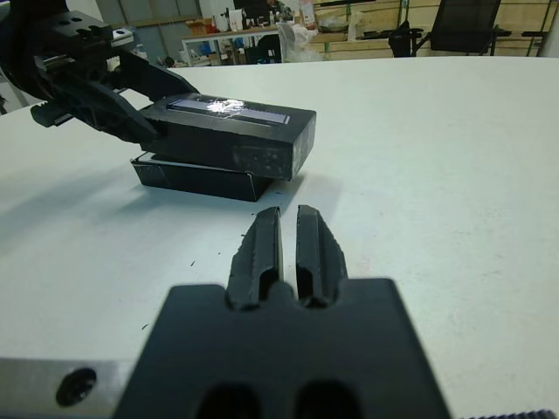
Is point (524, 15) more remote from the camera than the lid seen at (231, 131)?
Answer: Yes.
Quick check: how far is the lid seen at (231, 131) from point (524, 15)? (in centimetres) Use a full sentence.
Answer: Measured point to point, the lid seen at (231, 131) and point (524, 15) are 307.5 cm apart.
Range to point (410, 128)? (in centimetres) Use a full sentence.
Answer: Measured from the camera, point (410, 128) is 25.7 cm away.
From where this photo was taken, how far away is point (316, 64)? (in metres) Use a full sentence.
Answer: The depth of point (316, 64) is 0.621 m.
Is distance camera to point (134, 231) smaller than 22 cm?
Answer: Yes.
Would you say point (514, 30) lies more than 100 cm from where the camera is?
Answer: Yes.
